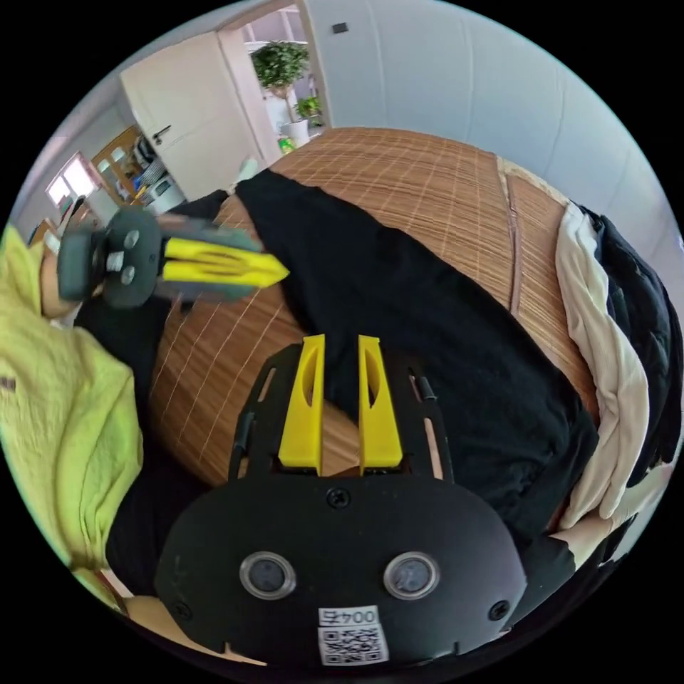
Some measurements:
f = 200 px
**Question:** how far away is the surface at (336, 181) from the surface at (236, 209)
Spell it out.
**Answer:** thirty-four centimetres

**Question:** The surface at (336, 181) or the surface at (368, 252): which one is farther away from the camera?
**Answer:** the surface at (336, 181)

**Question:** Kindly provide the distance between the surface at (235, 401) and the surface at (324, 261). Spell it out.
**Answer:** twenty-nine centimetres

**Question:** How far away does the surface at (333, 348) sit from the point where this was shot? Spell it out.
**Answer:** twenty-nine centimetres

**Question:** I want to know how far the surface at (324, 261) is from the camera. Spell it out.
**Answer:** thirty-five centimetres

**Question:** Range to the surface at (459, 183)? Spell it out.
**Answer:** forty-four centimetres

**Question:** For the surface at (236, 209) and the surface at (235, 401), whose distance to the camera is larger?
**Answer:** the surface at (236, 209)

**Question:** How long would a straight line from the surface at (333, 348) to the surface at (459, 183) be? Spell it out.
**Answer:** sixty-six centimetres

